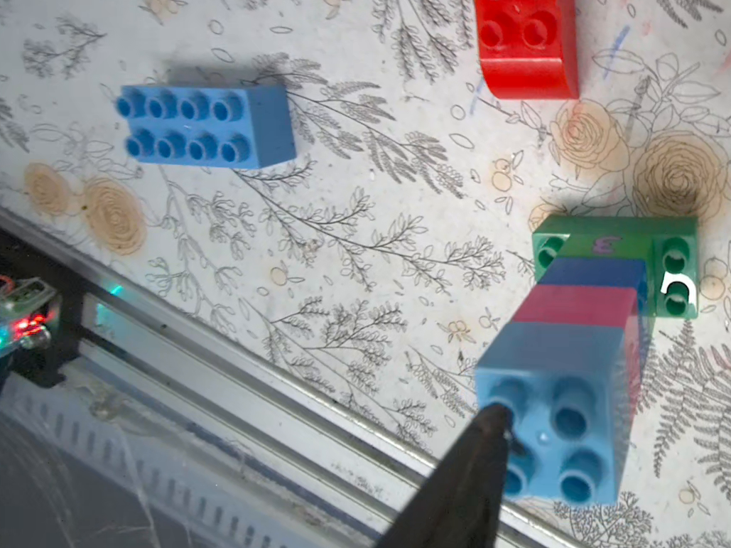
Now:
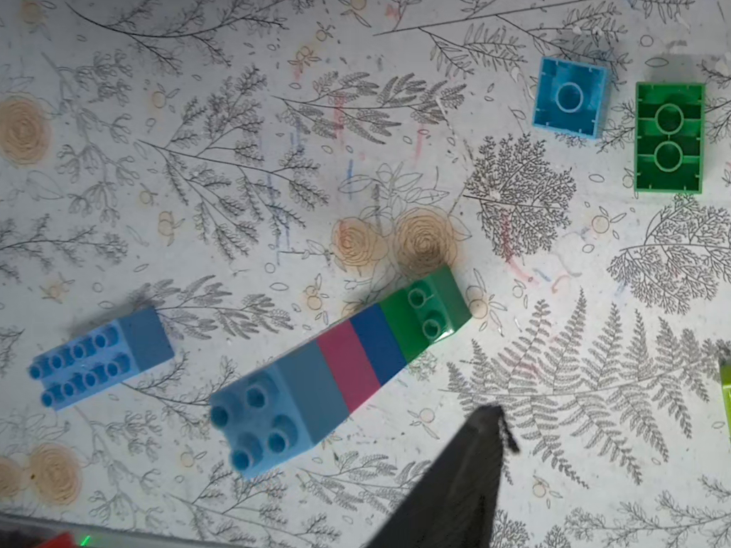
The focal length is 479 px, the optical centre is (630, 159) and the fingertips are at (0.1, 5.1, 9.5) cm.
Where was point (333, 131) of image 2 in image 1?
out of view
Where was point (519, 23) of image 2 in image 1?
out of view
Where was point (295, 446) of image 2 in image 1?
[599, 488]
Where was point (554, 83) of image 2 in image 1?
out of view
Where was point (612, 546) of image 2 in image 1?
out of view
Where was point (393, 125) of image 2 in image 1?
[710, 7]
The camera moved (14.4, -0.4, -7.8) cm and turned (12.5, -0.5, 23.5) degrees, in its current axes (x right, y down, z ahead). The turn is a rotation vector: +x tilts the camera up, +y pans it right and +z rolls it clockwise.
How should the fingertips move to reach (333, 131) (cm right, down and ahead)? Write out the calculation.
Same point in image 1: out of view, so can't triangulate
Depth by eye ≈ 26.4 cm
Right of the camera = (x - centre x) * depth / focal length = (333 - 630) * 26.4 / 479 = -16.4 cm
Down from the camera = (y - centre y) * depth / focal length = (131 - 159) * 26.4 / 479 = -1.5 cm
From the fingertips = (right, down, depth) - fingertips = (-16.4, -1.5, 26.4) - (0.1, 5.1, 9.5) = (-16.5, -6.6, 16.9) cm
Between the fingers? no
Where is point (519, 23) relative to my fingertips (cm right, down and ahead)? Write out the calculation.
Same point in image 1: out of view, so can't triangulate
Depth by eye ≈ 24.8 cm
Right of the camera ≈ -5.7 cm
Down from the camera ≈ -6.6 cm
From the fingertips = (right, down, depth) - fingertips = (-5.7, -6.6, 24.8) - (0.1, 5.1, 9.5) = (-5.8, -11.7, 15.3) cm
Between the fingers? no
